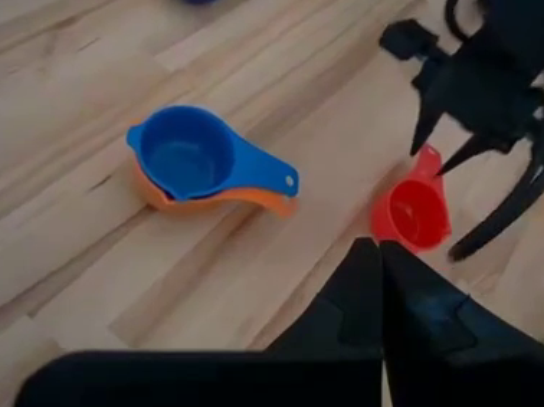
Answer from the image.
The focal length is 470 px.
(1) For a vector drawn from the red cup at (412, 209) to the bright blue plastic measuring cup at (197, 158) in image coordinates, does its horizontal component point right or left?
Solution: Left.
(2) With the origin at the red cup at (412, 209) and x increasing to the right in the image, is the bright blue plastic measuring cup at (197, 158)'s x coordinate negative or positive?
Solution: Negative.
